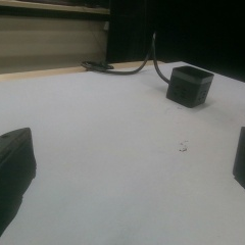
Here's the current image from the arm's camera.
* **the cube @ (190,86) breadth (mm):** 75
